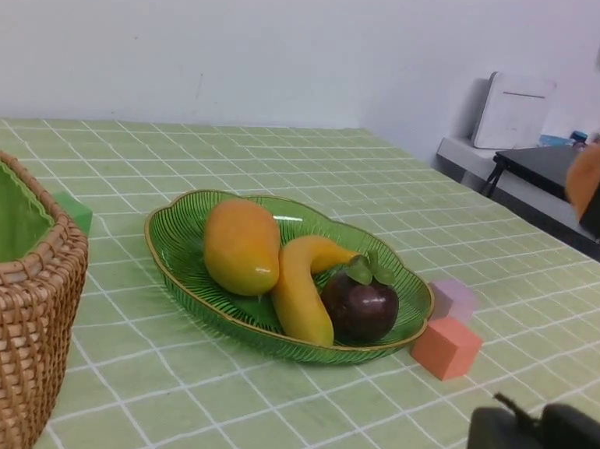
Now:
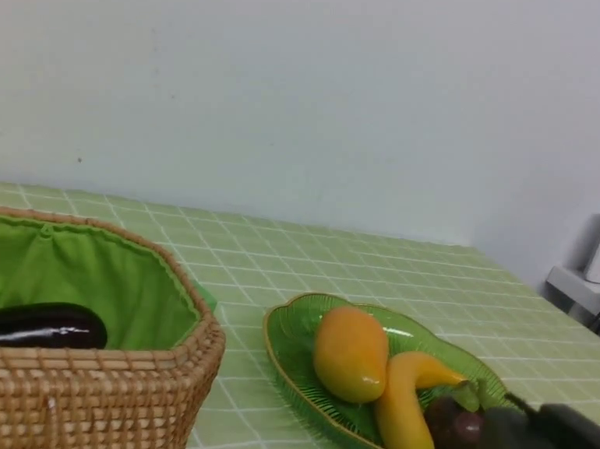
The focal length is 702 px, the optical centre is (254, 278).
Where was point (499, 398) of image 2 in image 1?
[393, 269]
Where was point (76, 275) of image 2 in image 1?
out of view
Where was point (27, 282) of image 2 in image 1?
out of view
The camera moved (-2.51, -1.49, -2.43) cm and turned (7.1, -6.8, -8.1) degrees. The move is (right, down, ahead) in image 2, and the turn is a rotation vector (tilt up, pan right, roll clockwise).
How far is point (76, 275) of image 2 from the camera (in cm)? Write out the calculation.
Same point in image 1: out of view, so can't triangulate
Estimated depth ≈ 42.1 cm
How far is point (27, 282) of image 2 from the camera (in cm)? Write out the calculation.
Same point in image 1: out of view, so can't triangulate
Estimated depth ≈ 41.4 cm
